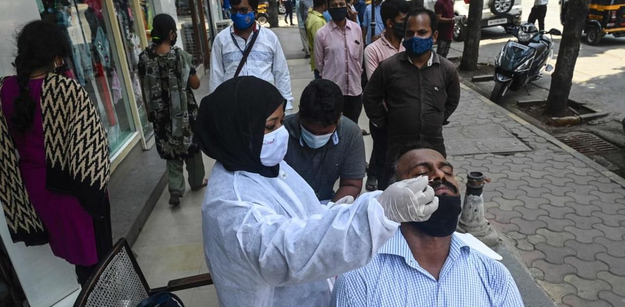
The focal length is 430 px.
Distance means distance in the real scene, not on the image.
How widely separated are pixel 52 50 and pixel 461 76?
8.15 meters

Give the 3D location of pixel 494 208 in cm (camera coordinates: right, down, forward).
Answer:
(168, 51, 396)

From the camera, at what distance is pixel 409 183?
3.64 feet

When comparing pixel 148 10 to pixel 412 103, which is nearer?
pixel 412 103

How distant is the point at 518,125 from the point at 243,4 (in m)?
4.24

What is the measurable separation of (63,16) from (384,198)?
3.96 metres

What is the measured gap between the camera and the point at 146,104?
3.79m

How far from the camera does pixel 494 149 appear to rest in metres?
5.27

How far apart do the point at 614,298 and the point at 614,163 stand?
106 inches

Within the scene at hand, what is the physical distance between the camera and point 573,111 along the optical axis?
645 cm

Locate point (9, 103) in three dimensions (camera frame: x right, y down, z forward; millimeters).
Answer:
(-1485, -245, 2102)

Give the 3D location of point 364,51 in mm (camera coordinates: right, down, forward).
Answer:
(492, -964, 4059)

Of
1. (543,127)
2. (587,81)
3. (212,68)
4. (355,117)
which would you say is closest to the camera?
(212,68)

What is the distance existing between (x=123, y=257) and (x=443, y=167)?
56.1 inches

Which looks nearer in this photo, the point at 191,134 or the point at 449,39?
the point at 191,134

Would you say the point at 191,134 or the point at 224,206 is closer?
the point at 224,206

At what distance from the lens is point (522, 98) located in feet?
24.3

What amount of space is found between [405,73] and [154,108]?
6.85 feet

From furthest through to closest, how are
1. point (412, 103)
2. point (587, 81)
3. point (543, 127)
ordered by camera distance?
1. point (587, 81)
2. point (543, 127)
3. point (412, 103)

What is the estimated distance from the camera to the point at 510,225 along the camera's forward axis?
369cm

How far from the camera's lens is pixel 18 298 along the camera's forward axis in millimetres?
2475

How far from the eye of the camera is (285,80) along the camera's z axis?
384cm

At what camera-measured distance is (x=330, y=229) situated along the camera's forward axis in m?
1.00
